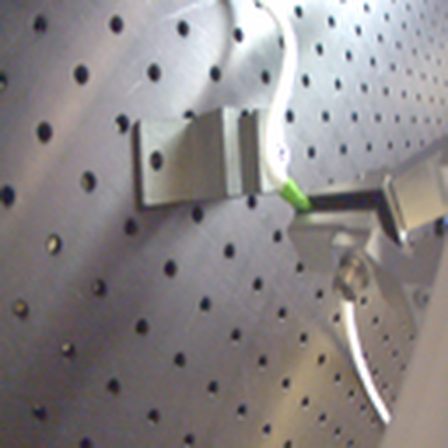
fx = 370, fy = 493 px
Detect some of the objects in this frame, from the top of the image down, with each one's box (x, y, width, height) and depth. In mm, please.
metal angle bracket: [136, 108, 137, 98]; 160 mm
white cable: [343, 298, 49, 126]; 264 mm

